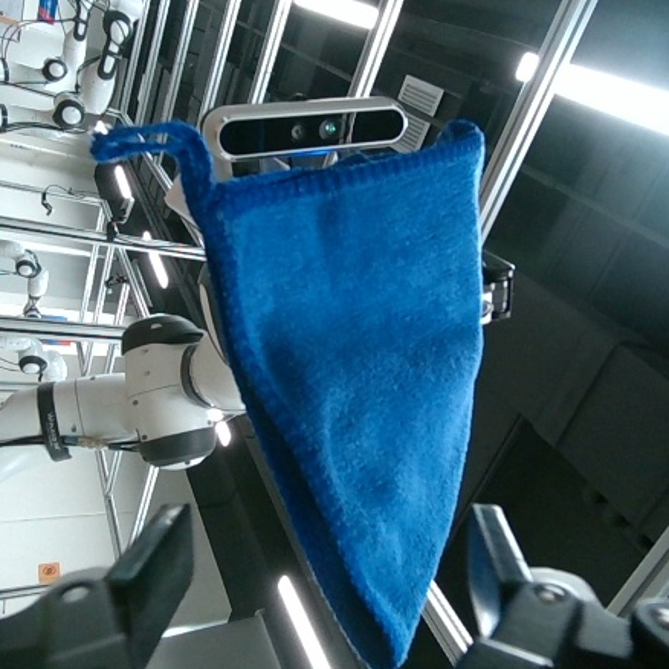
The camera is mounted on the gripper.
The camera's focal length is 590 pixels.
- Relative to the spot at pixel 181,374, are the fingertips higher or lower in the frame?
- lower
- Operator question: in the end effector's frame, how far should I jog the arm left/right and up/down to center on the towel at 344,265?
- 3mm to the right and 79mm up
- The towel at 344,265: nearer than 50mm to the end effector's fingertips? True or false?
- false
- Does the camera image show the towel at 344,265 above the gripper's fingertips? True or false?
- true
